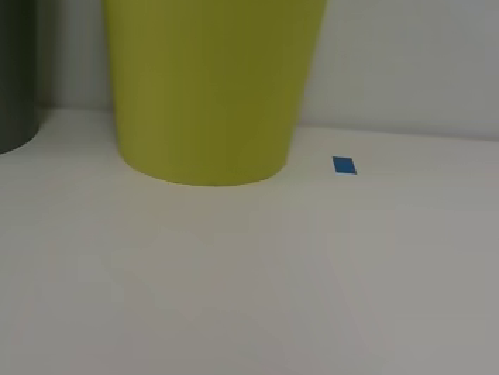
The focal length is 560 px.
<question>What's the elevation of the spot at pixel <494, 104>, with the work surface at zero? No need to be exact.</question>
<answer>It's 38 millimetres up.</answer>
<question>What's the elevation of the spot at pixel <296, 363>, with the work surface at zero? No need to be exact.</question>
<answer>Its height is 0 millimetres.</answer>
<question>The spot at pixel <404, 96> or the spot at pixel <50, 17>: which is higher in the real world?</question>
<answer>It's the spot at pixel <50, 17>.</answer>
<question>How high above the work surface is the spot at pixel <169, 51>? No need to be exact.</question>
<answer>Its height is 107 millimetres.</answer>
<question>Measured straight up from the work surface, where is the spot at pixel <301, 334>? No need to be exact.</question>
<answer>Its height is 0 millimetres.</answer>
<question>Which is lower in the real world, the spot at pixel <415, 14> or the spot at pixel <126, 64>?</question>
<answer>It's the spot at pixel <126, 64>.</answer>
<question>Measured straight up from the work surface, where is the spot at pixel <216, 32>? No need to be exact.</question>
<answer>Its height is 123 millimetres.</answer>
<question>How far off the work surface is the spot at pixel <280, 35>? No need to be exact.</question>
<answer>It's 122 millimetres up.</answer>
